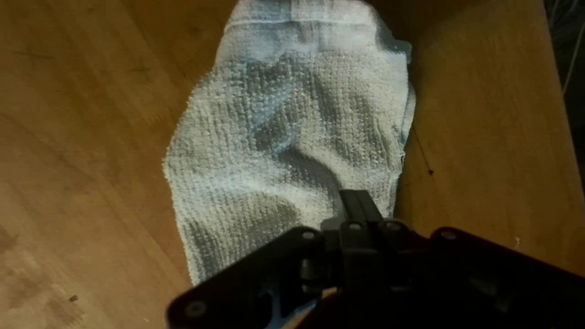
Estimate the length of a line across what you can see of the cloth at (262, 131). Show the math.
Actual size ~ 18.1 cm
Endpoints: (166, 155), (413, 94)
Size in the image = sqrt((413 - 166)**2 + (155 - 94)**2) = 254 px
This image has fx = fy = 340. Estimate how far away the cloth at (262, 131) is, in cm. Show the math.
Distance from the camera = focal length * actual size / size in the image = 340 * 18.1 / 254 = 24.2 cm
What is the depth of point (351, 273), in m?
0.093
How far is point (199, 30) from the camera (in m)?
0.230
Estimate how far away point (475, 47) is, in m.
0.277
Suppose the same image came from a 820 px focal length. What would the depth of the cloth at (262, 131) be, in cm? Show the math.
Distance from the camera = focal length * actual size / size in the image = 820 * 18.1 / 254 = 58.4 cm
